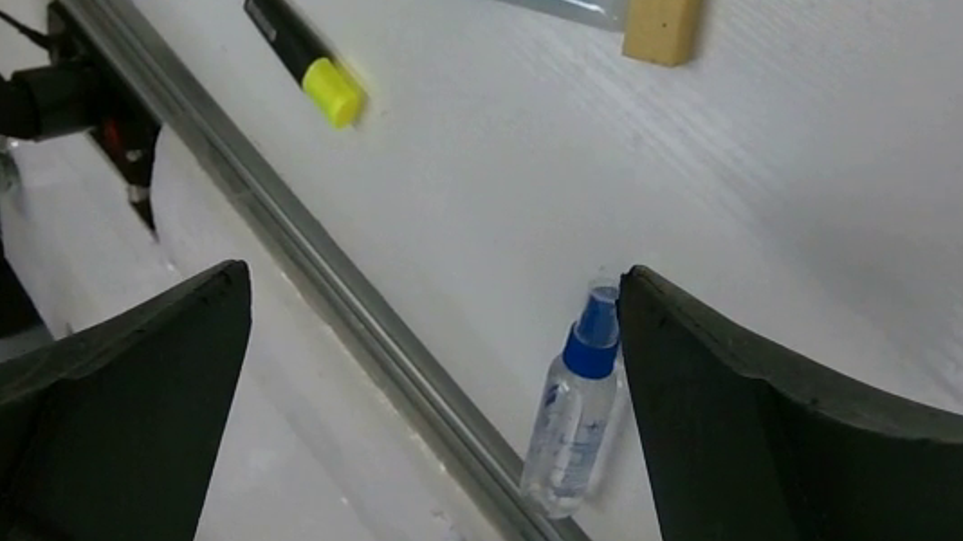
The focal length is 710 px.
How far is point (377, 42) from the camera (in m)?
0.372
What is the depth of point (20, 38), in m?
0.741
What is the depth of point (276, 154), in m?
0.472
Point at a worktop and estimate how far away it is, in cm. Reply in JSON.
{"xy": [841, 175], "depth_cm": 23.4}
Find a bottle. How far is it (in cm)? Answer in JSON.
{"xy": [574, 412], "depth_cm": 31.5}
